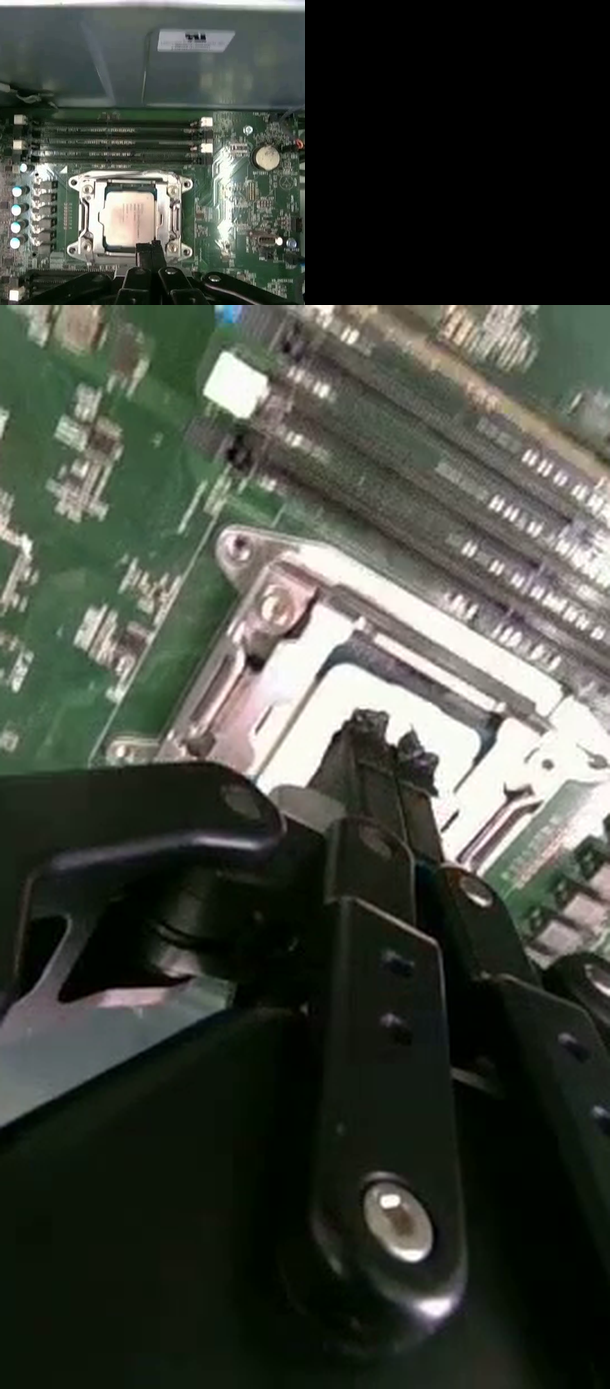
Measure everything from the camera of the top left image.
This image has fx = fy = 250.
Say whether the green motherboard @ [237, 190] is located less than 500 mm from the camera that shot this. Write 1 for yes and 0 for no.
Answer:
1
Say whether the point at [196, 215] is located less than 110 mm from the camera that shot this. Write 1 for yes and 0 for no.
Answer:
0
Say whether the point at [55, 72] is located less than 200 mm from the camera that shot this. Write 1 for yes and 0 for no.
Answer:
1
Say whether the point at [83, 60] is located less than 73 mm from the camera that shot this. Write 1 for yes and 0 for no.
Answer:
0
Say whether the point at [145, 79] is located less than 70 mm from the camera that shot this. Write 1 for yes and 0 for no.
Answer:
0
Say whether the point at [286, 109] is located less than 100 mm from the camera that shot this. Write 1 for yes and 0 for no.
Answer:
0
